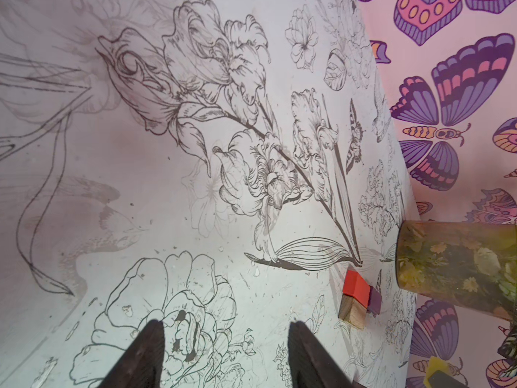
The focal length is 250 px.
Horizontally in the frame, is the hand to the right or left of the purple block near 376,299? left
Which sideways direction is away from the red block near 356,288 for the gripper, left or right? left
